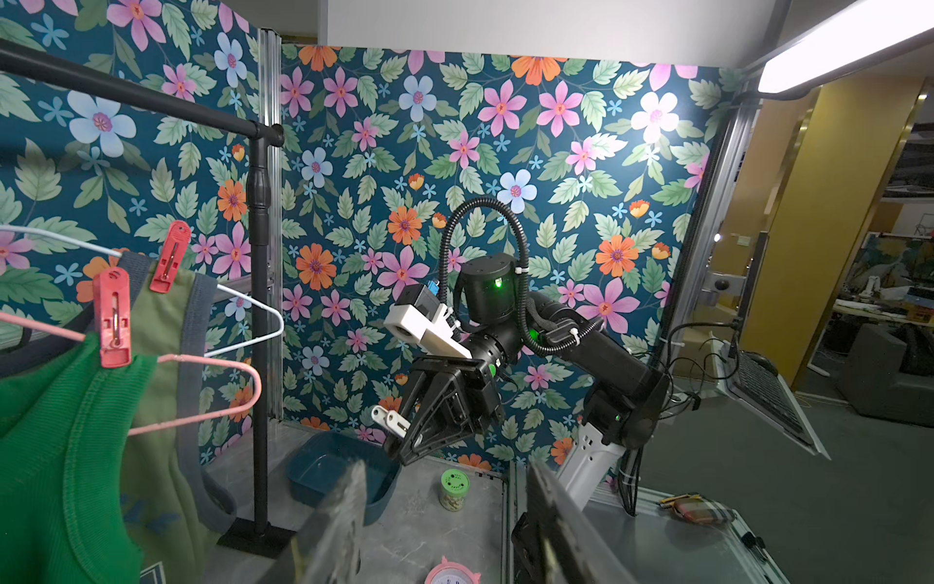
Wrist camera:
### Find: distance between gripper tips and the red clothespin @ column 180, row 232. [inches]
11.3in.

